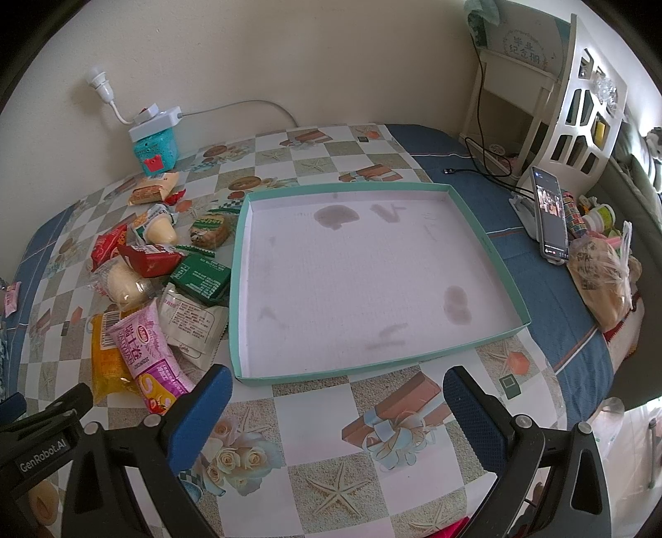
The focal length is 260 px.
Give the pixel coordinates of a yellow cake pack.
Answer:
(105,364)

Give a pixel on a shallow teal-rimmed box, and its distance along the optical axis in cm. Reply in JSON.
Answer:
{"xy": [243, 248], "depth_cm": 26.8}

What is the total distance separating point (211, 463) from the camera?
159mm

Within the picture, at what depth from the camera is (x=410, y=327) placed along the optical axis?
0.775 ft

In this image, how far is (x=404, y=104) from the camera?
47.8cm

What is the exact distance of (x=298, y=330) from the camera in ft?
0.756

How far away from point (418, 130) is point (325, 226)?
42.6 centimetres

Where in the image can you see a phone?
[550, 215]

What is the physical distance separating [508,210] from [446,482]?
0.425m

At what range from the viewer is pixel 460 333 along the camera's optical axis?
23.3cm

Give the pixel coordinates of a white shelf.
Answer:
(579, 95)

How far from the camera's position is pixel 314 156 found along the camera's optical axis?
0.404 m

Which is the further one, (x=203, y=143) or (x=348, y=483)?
(x=203, y=143)

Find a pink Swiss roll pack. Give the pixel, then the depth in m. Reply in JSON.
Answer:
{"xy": [145, 352], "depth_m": 0.164}

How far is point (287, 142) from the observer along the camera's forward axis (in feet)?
1.430

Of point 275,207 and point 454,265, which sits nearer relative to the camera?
point 454,265

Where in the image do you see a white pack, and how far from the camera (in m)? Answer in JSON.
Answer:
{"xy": [192, 322], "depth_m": 0.213}

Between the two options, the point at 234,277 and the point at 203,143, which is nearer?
the point at 234,277

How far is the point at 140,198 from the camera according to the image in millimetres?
322

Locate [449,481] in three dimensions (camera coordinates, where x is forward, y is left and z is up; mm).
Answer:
(151, -93, -156)

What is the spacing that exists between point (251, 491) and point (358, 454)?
0.306 ft

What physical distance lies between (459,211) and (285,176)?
10.58 inches

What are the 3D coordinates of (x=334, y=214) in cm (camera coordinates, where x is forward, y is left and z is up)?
(31.6, 0.2, 9.9)
